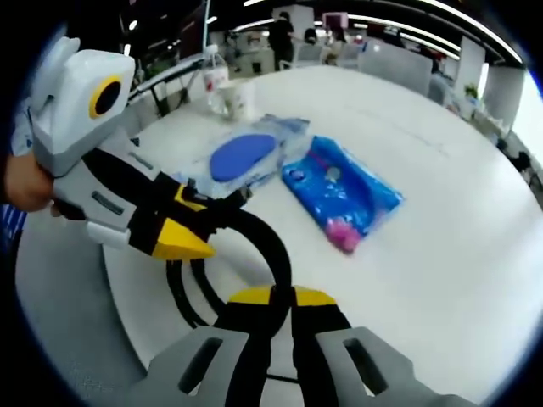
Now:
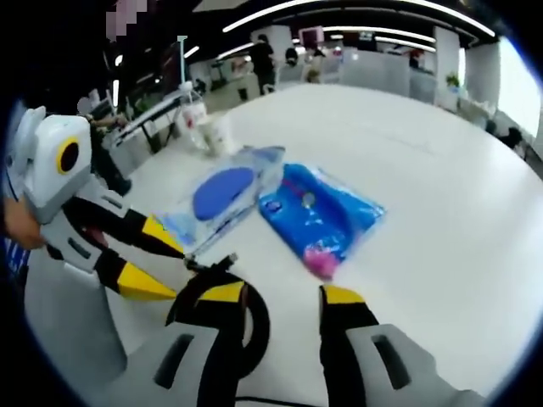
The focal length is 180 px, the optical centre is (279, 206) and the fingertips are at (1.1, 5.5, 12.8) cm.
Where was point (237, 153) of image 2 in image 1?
[259, 120]
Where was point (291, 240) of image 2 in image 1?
[314, 210]
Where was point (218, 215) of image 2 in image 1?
[237, 178]
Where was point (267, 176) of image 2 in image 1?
[290, 146]
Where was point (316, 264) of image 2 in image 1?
[339, 236]
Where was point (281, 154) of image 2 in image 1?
[304, 127]
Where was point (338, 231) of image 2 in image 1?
[361, 207]
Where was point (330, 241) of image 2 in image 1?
[352, 216]
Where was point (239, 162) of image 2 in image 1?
[261, 129]
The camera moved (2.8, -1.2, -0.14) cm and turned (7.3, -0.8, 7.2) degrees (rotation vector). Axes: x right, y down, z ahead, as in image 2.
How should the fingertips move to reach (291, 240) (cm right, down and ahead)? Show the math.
In image 1: (314, 210)
Lens distortion: small
With the camera's turn undone = (314, 210) rotated by (-7.3, 0.8, -7.2) degrees = (319, 228)
Parallax in x = 319 - 291 = 28 px
Pixels from centre = 319 - 279 = 40 px
Depth = (focal length * move right - pixels from centre * move ahead) / parallax = (180 * 2.8 - 40 * (-0.14)) / 28 = (504 - (-5.6)) / 28 = 509.6 / 28 = 18.2 cm
Right of the camera = (x - centre x) * depth / focal length = (291 - 279) * 18.2 / 180 = 1.2 cm
Down from the camera = (y - centre y) * depth / focal length = (240 - 206) * 18.2 / 180 = 3.4 cm
Offset = (right, down, depth) - fingertips = (1.2, 3.4, 18.2) - (1.1, 5.5, 12.8) = (0.1, -2.1, 5.4) cm
Would closing now pinch that exact spot? no
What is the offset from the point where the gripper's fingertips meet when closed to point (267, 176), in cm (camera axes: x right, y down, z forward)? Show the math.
In image 1: (290, 146)
Lens distortion: small
With the camera's turn undone = (290, 146) rotated by (-7.3, 0.8, -7.2) degrees = (286, 169)
Parallax in x = 286 - 267 = 19 px
Pixels from centre = 286 - 279 = 7 px
Depth = (focal length * move right - pixels from centre * move ahead) / parallax = (180 * 2.8 - 7 * (-0.14)) / 19 = (504 - (-0.98)) / 19 = 504.98 / 19 = 26.6 cm
Right of the camera = (x - centre x) * depth / focal length = (267 - 279) * 26.6 / 180 = -1.8 cm
Down from the camera = (y - centre y) * depth / focal length = (176 - 206) * 26.6 / 180 = -4.4 cm
Offset = (right, down, depth) - fingertips = (-1.8, -4.4, 26.6) - (1.1, 5.5, 12.8) = (-2.9, -9.9, 13.8) cm
Would closing now pinch that exact spot? no
